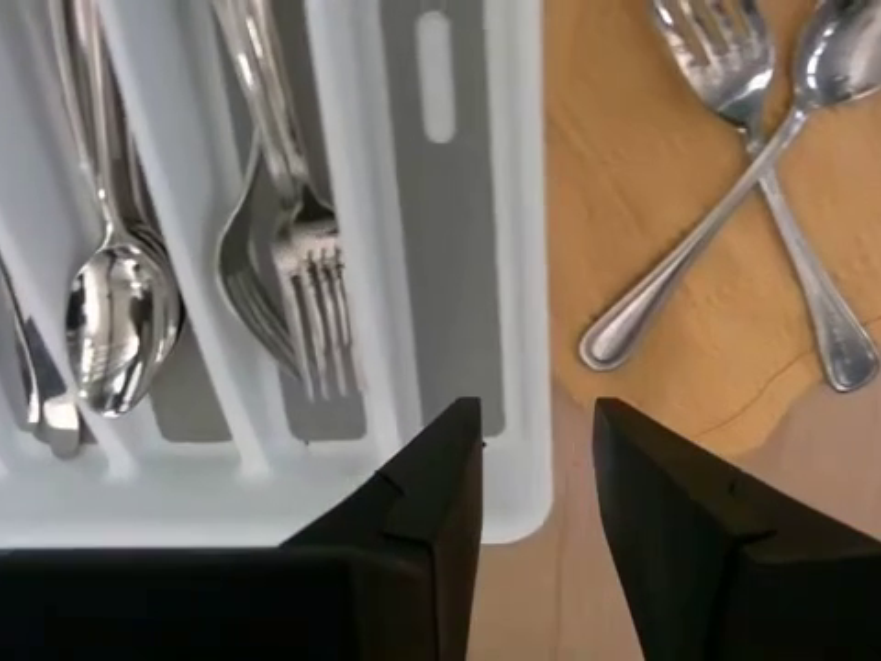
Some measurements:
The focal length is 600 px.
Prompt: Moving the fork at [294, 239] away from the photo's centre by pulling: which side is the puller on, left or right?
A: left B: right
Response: A

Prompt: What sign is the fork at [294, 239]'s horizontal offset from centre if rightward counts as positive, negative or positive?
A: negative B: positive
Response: A

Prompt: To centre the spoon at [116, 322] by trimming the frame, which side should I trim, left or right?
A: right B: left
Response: A

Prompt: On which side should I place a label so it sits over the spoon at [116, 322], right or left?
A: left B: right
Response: A

